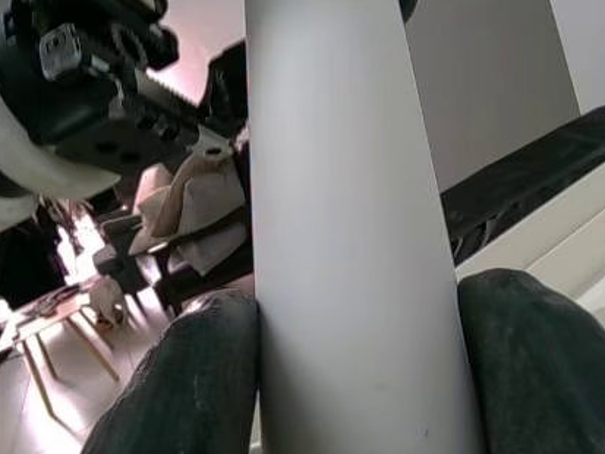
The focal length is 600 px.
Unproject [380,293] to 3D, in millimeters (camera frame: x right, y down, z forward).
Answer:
(11, 10, 86)

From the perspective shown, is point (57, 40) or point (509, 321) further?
point (57, 40)

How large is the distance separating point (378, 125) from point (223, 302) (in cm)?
3.8

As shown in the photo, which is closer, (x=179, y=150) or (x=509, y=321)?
(x=509, y=321)

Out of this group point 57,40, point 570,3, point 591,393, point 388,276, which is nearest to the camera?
point 591,393

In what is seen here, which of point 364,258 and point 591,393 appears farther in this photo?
point 364,258

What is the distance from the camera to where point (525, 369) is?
0.069 metres

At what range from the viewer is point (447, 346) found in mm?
85

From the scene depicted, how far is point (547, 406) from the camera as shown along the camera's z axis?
0.205 feet

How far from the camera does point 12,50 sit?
16.5cm

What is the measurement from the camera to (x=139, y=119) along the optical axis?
174 mm

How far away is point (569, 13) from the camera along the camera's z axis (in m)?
0.842

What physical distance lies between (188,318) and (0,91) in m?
0.128

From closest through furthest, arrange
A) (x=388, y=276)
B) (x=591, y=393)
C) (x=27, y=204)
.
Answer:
(x=591, y=393) → (x=388, y=276) → (x=27, y=204)

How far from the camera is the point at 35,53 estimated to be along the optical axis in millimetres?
164

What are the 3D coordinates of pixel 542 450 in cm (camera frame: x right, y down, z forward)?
(2.6, 2.4, 6.3)

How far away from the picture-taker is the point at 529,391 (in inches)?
2.65

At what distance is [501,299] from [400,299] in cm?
1.4

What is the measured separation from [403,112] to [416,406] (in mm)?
49

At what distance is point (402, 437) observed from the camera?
0.254ft

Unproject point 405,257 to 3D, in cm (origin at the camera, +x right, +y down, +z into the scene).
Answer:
(1.6, 0.5, 8.9)

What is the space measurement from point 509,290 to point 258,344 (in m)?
0.038

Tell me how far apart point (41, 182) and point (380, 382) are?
15.2cm
